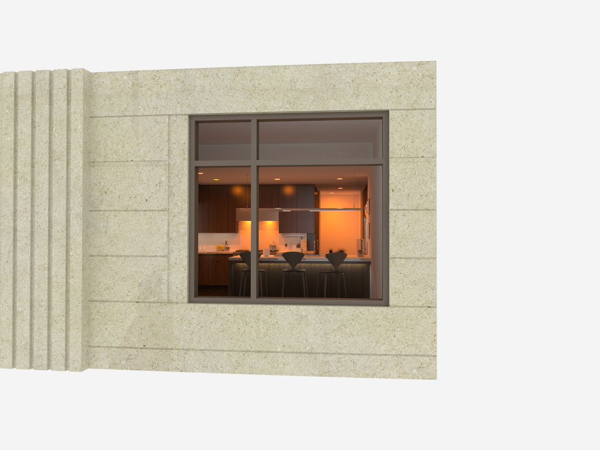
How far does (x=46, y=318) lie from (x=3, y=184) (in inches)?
65.7

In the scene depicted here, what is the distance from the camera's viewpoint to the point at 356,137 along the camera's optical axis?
8757 mm

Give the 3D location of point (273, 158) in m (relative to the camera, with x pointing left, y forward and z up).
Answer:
(0.47, 9.36, 1.20)

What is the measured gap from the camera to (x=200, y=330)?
5.98 meters

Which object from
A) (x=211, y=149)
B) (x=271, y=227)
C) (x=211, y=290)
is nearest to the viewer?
(x=211, y=149)

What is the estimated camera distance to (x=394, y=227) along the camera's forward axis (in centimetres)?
577

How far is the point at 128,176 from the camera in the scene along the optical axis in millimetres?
6115

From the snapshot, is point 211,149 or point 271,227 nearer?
point 211,149

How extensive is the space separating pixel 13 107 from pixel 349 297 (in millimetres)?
6482

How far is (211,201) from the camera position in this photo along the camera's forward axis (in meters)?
13.0

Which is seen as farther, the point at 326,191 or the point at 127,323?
the point at 326,191

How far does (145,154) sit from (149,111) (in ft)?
1.68

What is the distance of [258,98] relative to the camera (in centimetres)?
594

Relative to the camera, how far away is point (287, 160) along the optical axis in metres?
5.98

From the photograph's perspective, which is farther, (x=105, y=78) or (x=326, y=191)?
(x=326, y=191)

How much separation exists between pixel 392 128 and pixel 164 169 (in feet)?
8.72

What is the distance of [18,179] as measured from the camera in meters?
6.15

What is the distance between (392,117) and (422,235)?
4.45 ft

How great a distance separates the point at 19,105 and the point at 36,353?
2928 mm

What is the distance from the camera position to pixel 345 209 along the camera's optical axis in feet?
33.9

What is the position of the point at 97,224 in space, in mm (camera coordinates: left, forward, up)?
(2399, 6158, 3)

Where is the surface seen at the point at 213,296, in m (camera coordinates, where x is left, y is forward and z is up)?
(1.02, 6.15, -0.85)

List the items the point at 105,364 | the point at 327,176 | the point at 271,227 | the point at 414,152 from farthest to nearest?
the point at 271,227 > the point at 327,176 > the point at 105,364 > the point at 414,152
